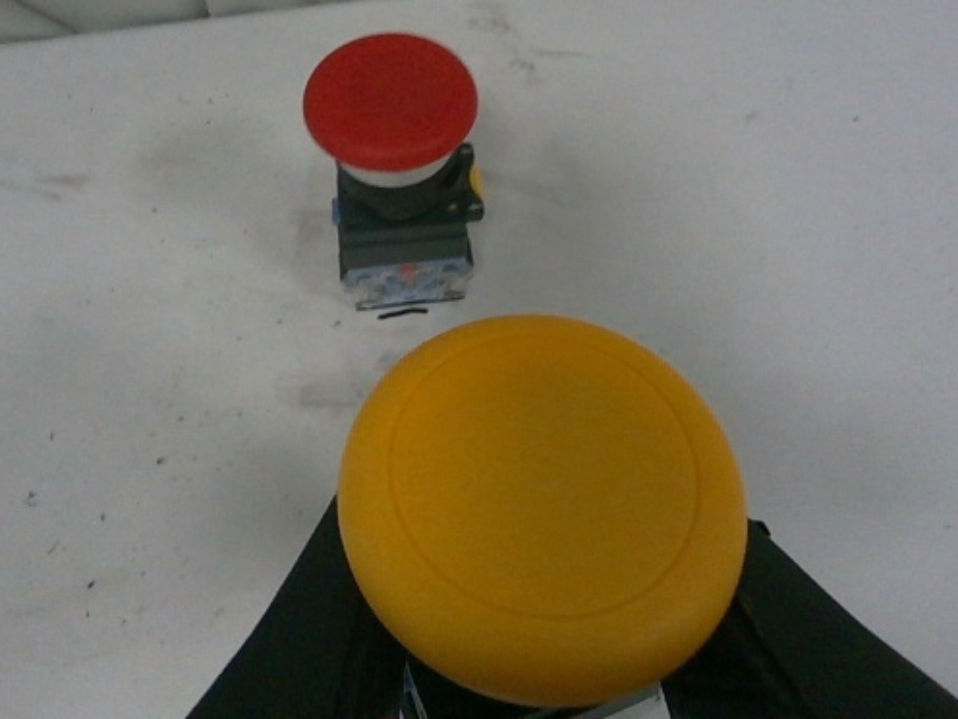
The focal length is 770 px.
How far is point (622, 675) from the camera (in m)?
0.06
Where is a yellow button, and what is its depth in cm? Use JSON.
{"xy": [541, 505], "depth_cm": 6.7}
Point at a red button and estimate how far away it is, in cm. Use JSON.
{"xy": [391, 101], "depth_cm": 16.8}
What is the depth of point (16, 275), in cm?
23.3
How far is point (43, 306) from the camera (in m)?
0.23
